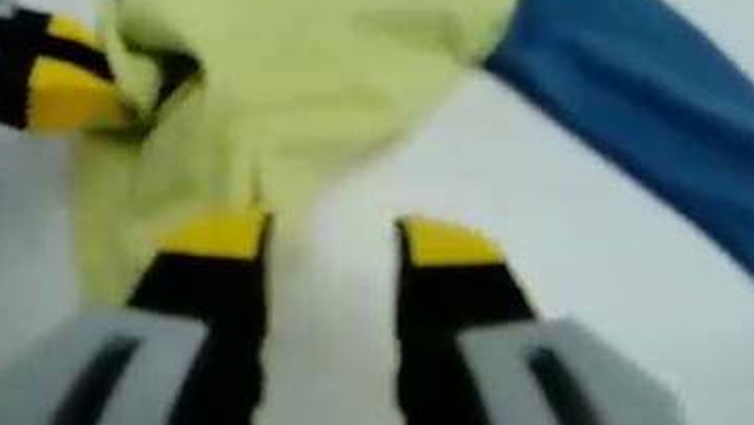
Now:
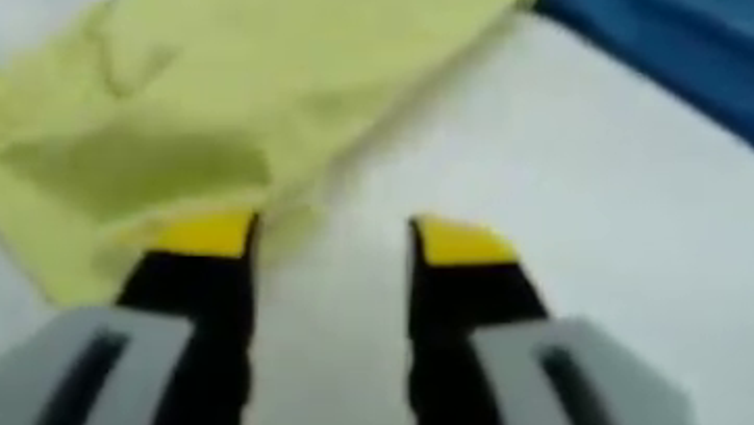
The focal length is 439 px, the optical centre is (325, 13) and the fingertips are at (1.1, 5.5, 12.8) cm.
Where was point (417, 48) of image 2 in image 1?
[381, 89]
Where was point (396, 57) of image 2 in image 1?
[362, 94]
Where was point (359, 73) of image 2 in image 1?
[326, 107]
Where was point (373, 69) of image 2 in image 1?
[340, 104]
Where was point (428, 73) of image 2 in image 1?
[390, 116]
